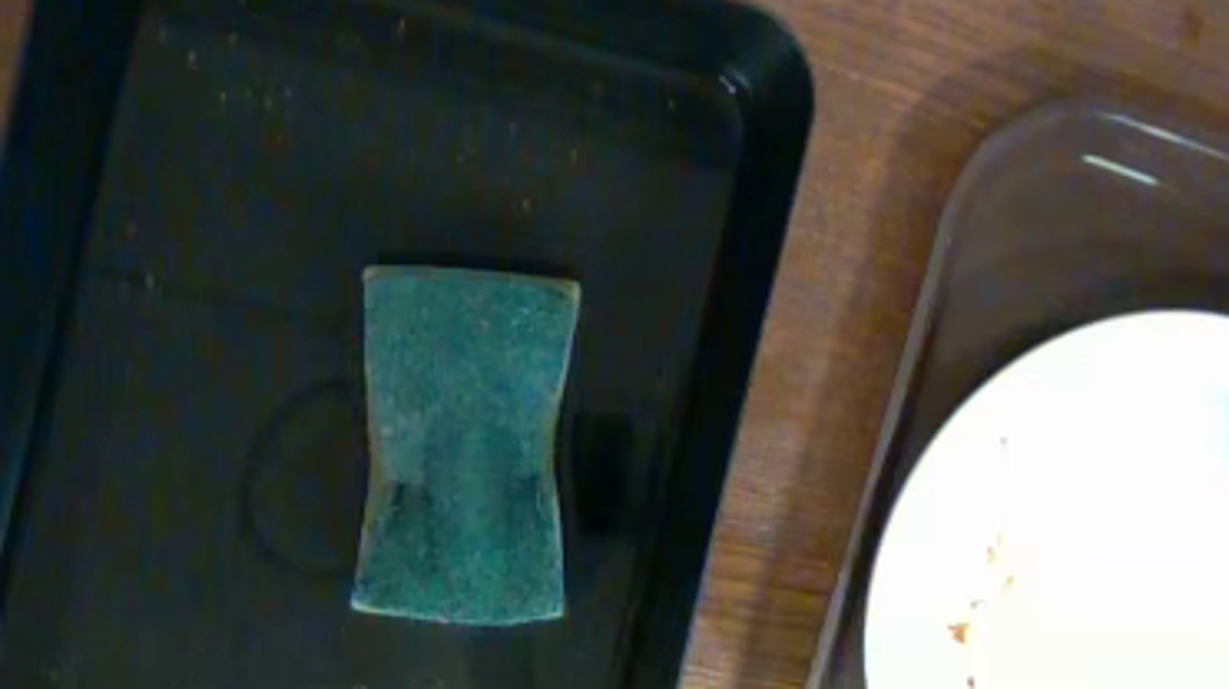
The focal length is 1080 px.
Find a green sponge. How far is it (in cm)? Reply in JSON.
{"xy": [465, 329], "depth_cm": 27.7}
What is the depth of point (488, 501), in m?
0.281
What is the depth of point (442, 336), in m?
0.276
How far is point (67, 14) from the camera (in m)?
0.261
